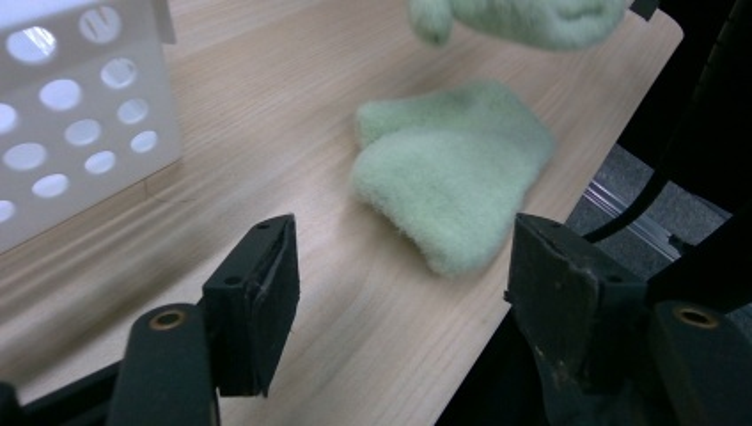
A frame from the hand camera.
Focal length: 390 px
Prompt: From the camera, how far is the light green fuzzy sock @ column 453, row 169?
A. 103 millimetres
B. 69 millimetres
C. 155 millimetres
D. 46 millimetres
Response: C.

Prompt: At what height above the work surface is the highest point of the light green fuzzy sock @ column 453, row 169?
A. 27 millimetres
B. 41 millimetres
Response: A.

